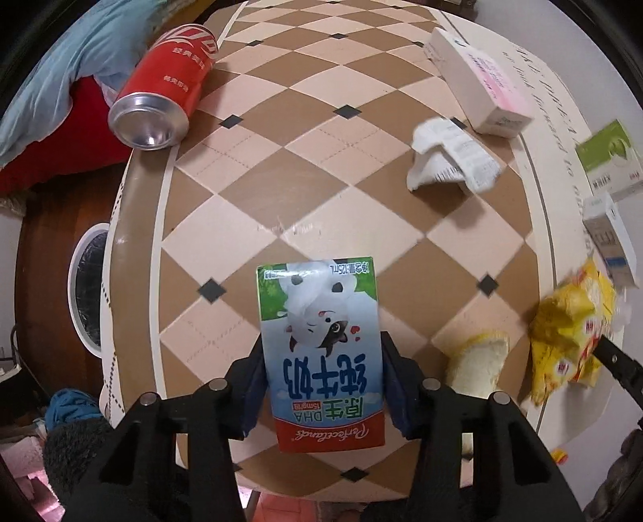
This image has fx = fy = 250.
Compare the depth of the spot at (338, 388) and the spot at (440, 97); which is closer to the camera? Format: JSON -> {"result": "spot at (338, 388)"}
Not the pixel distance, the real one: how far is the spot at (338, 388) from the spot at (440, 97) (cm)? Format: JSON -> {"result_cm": 18.9}
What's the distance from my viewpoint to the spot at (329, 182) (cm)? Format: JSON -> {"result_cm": 12.4}
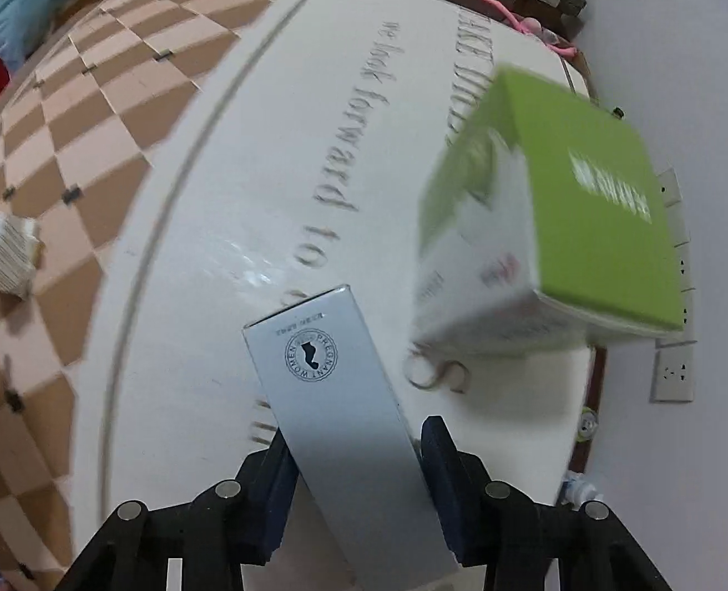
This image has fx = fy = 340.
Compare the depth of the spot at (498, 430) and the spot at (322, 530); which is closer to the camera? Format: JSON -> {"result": "spot at (322, 530)"}
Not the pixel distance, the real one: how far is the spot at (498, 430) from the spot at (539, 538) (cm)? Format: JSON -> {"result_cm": 8.8}
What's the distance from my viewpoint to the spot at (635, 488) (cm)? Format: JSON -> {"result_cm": 34.4}
